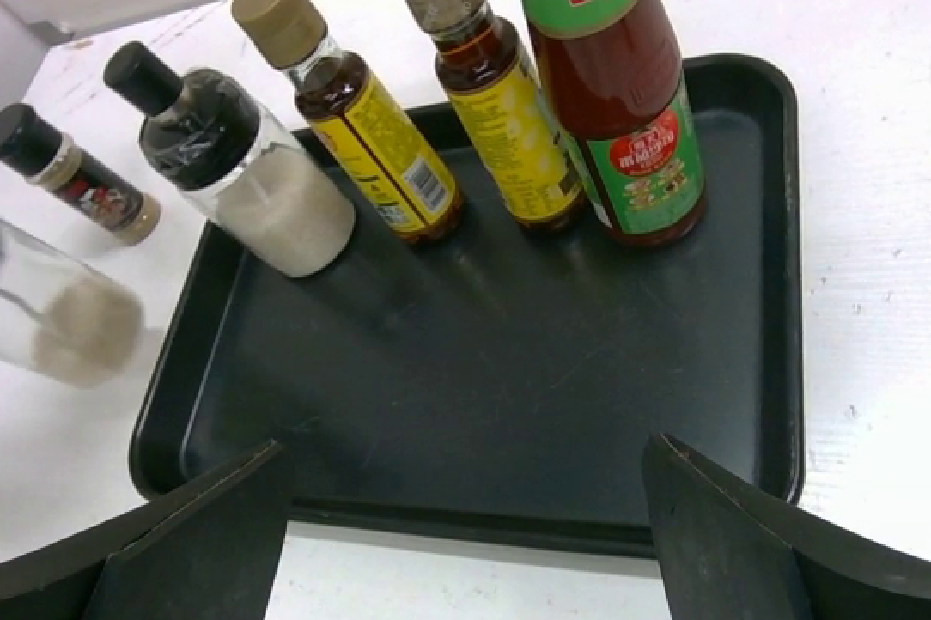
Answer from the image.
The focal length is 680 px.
larger camera distance the tray or the red bottle at pixel (615, 78): the tray
grip width for the white bottle at pixel (272, 206): 61 mm
3D distance between the white bottle at pixel (272, 206) and the tray at pixel (504, 378): 153 mm
the white bottle at pixel (272, 206) major axis length: 145 mm
range to the white bottle at pixel (272, 206): 353 mm
